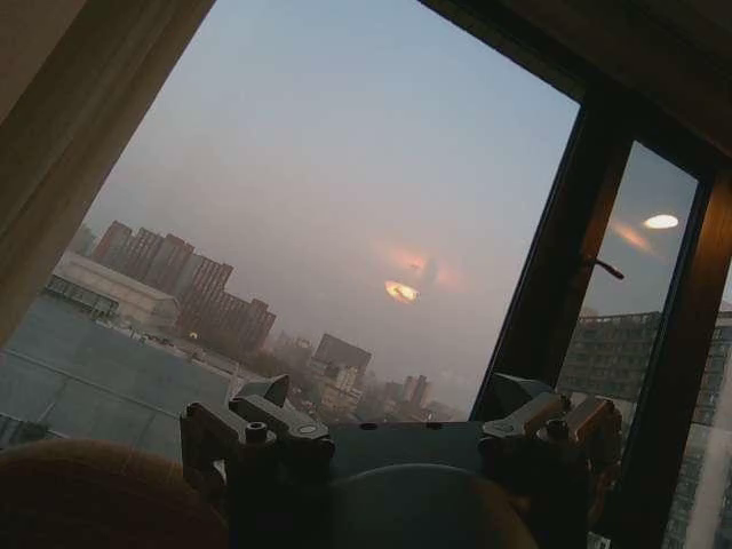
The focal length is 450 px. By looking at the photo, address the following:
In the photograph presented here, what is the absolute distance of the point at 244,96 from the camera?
121.0cm

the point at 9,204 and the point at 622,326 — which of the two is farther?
the point at 622,326

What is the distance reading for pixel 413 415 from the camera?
122.0 centimetres

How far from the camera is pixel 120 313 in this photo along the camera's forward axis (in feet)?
3.547

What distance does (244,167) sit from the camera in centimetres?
118.8

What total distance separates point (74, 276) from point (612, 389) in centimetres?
152.2

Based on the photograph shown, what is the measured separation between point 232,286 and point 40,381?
476mm

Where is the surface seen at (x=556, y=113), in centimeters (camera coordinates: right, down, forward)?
(60.1, -53.7, 147.0)

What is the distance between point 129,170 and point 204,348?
477 mm

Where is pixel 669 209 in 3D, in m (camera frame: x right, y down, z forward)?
(1.013, -0.235, 1.536)

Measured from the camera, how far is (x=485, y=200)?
136.0 cm

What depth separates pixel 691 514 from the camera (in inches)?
56.78

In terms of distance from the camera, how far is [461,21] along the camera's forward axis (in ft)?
4.612

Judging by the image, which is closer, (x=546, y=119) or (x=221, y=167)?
(x=221, y=167)

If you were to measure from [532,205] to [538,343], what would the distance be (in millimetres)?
427

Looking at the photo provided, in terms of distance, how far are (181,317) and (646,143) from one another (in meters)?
1.548

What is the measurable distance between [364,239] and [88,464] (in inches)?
37.36

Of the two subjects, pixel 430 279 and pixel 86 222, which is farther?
pixel 430 279

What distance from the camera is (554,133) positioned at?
4.783ft

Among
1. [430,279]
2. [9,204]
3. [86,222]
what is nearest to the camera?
[9,204]

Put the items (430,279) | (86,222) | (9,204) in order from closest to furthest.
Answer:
1. (9,204)
2. (86,222)
3. (430,279)

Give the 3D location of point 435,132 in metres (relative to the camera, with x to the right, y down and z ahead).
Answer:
(0.190, -0.436, 1.344)

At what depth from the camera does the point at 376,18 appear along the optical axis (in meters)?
1.339
